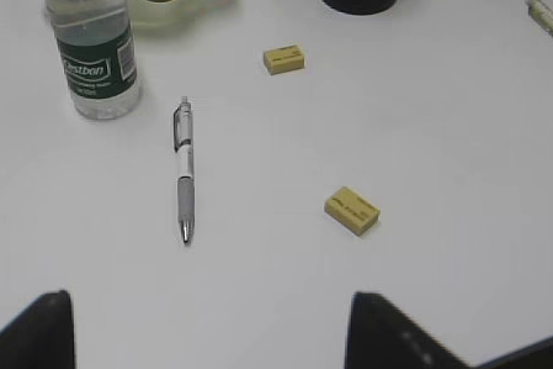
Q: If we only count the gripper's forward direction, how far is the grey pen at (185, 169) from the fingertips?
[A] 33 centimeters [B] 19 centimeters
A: A
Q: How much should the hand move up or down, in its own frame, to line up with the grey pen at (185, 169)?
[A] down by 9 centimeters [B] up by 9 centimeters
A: A
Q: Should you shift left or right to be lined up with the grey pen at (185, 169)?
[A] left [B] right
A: A
